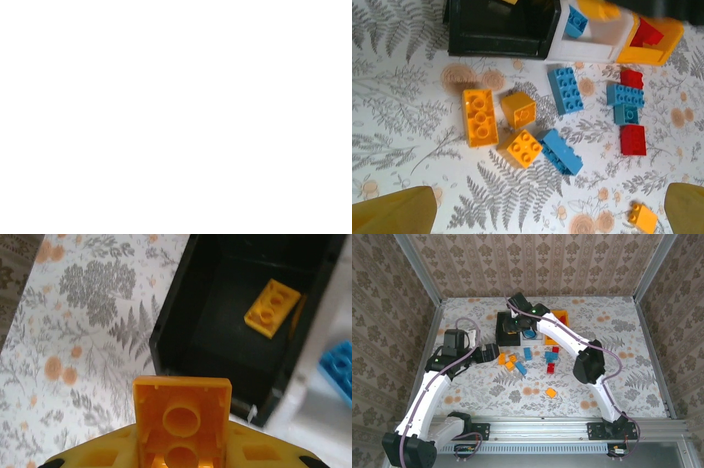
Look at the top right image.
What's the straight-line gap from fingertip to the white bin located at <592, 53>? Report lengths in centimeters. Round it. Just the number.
28
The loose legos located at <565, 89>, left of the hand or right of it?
right
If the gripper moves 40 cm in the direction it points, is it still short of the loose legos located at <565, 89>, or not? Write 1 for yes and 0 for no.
0
